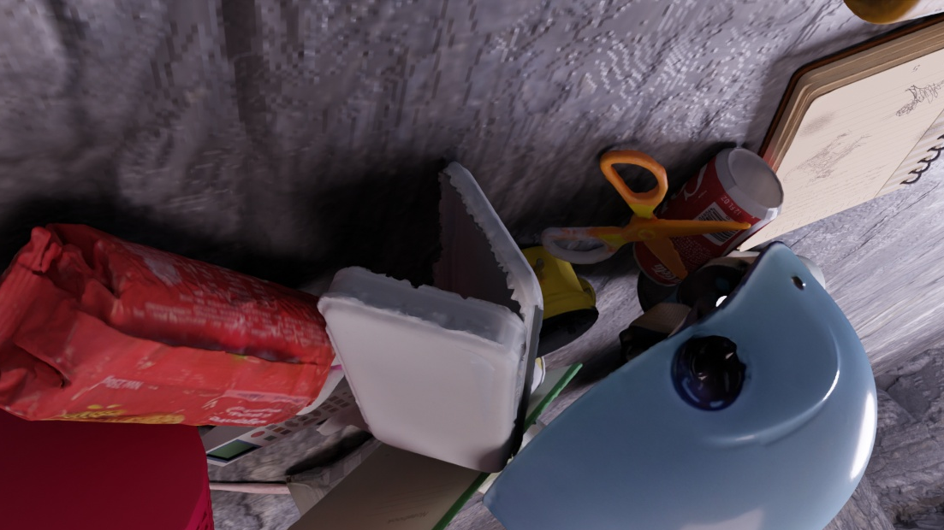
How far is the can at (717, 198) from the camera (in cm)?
50.9
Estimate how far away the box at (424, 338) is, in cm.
43.4
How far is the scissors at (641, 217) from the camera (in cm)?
47.1
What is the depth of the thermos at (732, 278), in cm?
68.4
